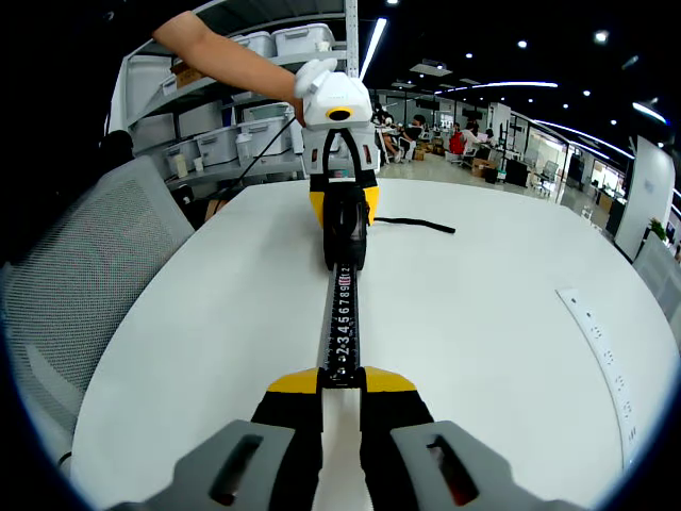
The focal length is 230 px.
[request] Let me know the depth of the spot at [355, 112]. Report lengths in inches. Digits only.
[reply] 7.7
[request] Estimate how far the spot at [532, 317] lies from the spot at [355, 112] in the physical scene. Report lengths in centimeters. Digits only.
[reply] 29.0
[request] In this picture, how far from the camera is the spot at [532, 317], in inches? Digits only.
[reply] 6.9
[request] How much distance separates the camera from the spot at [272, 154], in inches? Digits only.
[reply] 46.5
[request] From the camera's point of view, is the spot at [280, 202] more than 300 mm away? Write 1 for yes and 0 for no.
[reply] 1
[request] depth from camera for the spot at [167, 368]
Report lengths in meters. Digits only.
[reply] 0.138
